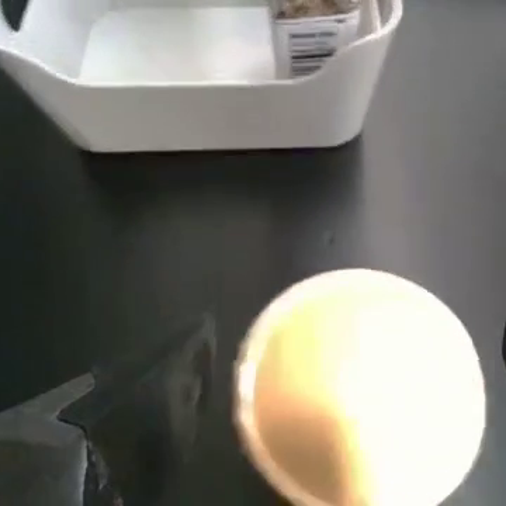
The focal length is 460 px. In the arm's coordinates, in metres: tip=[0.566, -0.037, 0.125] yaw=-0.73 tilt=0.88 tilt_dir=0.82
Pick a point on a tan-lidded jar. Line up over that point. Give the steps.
Tan-lidded jar: pixel (329, 366)
Going straight down, the gripper lands at: (362, 336)
Gap right in the picture ≈ -0.008 m
Gap up in the picture ≈ -0.007 m
Picture right, in the arm's axes = (cos(yaw), sin(yaw)) = (cos(-0.73), sin(-0.73)) = (0.745, -0.667)
Picture up, in the arm's axes = (-sin(yaw), cos(yaw)) = (0.667, 0.745)
Move = gap right * picture right + gap up * picture up = -0.008 * (0.745, -0.667) + (-0.007) * (0.667, 0.745) = (-0.011, 0.000) m
New position = tip + move = (0.566, -0.037) + (-0.011, 0.000) = (0.555, -0.037) m
Distance to move = sqrt((-0.011)^2 + 0.000^2) = 0.011 m
Already lined up (within 0.02 m)? 0.011 < 0.02, so yes
